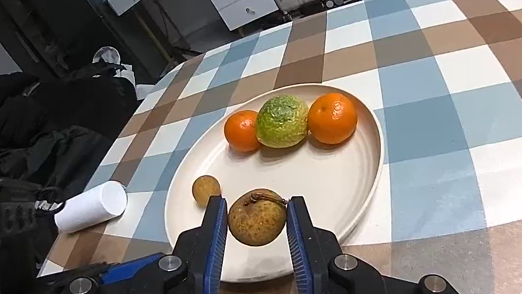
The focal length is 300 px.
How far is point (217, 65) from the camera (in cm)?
54.7
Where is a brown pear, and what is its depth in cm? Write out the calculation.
Pixel: (256, 216)
Edge pixels: (257, 188), (257, 246)
Apparent size = 246 - 188 = 58 px
Actual size ~ 2.6 cm
Distance from the camera = focal length * actual size / apparent size = 300 * 2.6 / 58 = 13.4 cm
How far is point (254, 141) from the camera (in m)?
0.294
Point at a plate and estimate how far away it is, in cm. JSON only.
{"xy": [339, 186], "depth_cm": 22.8}
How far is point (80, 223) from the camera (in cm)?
35.2
